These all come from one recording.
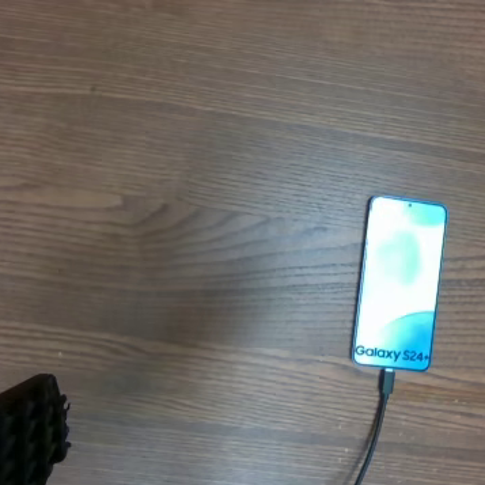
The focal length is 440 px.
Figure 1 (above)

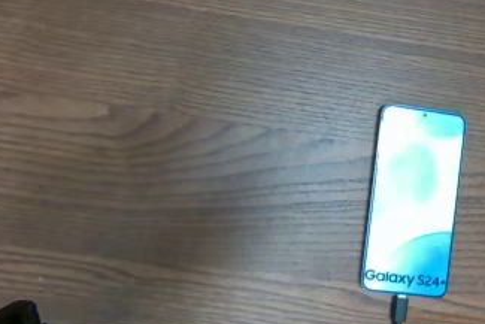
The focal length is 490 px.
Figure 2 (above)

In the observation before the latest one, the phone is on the right.
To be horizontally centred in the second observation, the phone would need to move left.
